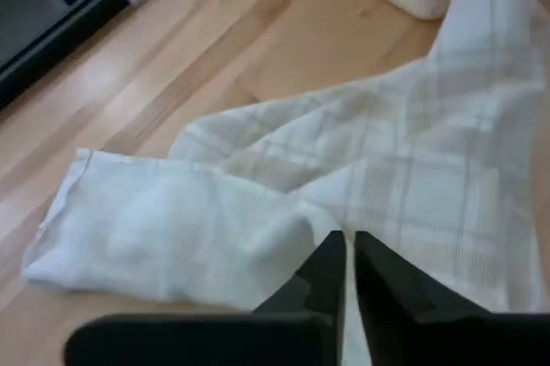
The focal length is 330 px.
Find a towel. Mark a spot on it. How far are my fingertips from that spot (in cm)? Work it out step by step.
Where the fingertips would meet: at (350, 245), depth ~ 11.0 cm
Towel: at (413, 152), depth ~ 22.4 cm
Ahead = object depth - fingertip depth = 22.4 - 11.0 = 11.4 cm
Right of the fingertips ~ 5.3 cm
Down from the fingertips ~ -4.2 cm
Straight-line distance = sqrt(ahead**2 + right**2 + down**2) = sqrt(11.4**2 + 5.3**2 + (-4.2)**2) = 13.3 cm
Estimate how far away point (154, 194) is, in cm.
27.0
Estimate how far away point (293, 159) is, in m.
0.28
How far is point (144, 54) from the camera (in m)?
0.31
